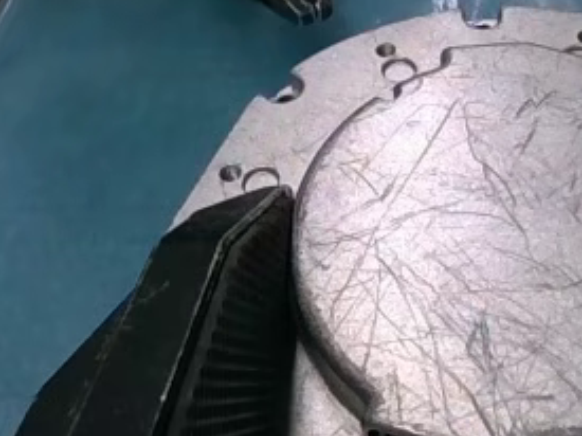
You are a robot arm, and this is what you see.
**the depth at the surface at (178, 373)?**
about 71 mm

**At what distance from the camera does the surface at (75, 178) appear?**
about 195 mm

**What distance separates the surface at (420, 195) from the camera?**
about 100 mm

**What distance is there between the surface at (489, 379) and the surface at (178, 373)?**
about 32 mm

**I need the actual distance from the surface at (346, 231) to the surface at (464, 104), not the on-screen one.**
about 24 mm

